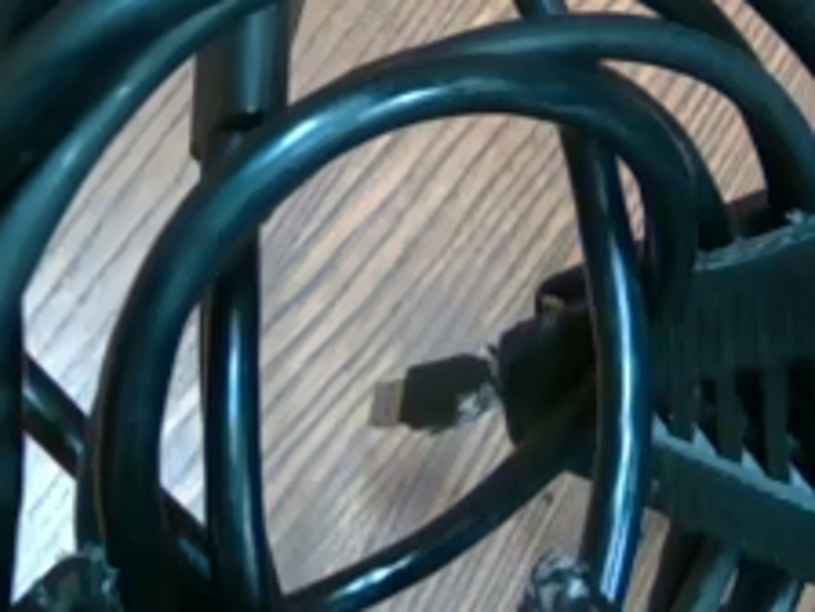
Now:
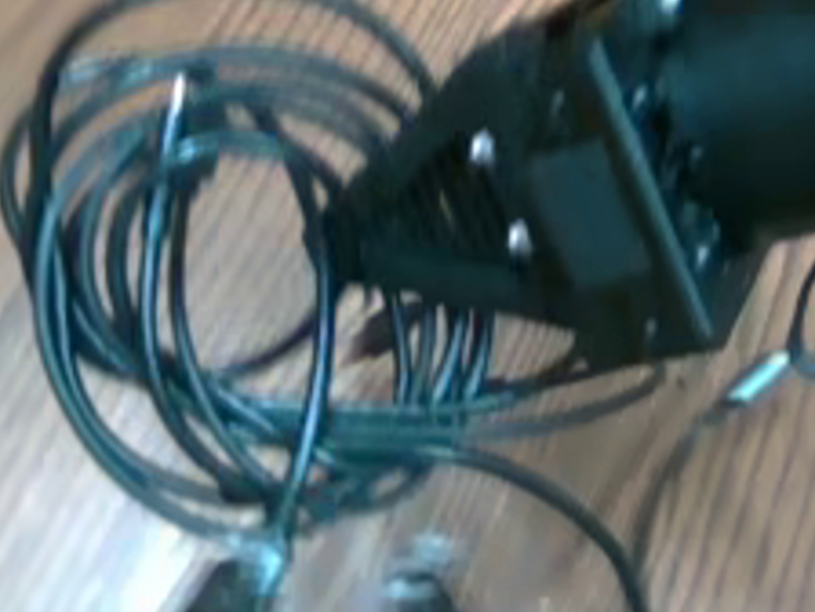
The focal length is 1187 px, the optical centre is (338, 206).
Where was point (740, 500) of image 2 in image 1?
out of view
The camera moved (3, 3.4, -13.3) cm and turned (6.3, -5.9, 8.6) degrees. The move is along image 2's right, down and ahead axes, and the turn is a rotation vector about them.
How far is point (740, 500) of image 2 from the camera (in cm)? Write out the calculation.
Same point in image 1: out of view, so can't triangulate
Depth ≈ 47.0 cm
